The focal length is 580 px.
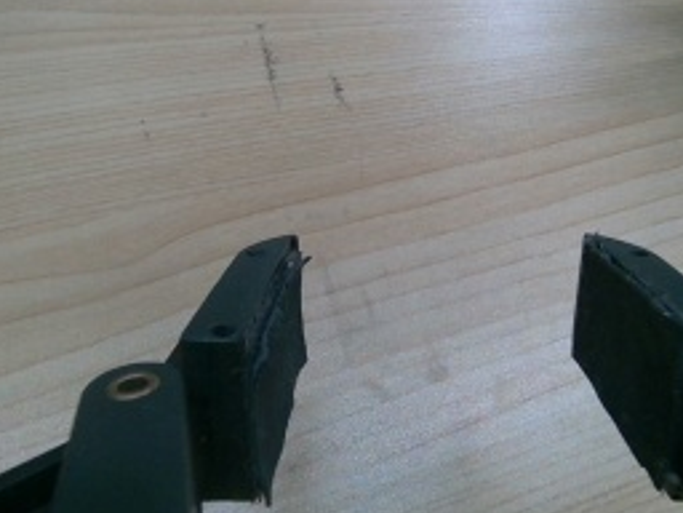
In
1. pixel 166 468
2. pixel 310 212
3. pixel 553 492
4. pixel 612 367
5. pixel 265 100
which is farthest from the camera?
pixel 265 100

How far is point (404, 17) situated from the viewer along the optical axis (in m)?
0.216

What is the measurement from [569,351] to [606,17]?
0.146 metres

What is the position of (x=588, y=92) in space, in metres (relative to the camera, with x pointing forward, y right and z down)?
(0.201, 0.089, -0.059)

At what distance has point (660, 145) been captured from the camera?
0.620ft

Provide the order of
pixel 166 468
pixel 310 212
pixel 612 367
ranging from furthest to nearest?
1. pixel 310 212
2. pixel 612 367
3. pixel 166 468

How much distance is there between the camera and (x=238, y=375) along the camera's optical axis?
7.1cm

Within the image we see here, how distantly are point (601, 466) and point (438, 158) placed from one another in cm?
9.9

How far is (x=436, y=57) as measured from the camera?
20.7cm

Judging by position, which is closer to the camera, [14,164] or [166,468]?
[166,468]

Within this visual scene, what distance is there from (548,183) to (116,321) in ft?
0.436

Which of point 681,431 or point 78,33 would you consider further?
point 78,33

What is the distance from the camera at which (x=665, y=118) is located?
0.642 feet

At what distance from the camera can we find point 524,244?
0.552ft

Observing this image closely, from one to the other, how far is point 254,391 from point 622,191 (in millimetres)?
151

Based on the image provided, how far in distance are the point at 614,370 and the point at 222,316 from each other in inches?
2.38

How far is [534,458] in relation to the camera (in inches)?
5.43

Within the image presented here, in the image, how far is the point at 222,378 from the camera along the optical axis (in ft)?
0.234

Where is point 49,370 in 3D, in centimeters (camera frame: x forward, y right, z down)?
(14.7, -7.1, 2.8)

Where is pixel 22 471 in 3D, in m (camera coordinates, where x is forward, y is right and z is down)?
(0.066, -0.035, 0.024)

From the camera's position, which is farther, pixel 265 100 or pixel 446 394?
pixel 265 100

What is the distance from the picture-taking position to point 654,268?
0.084m

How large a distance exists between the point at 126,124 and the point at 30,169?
0.031 metres
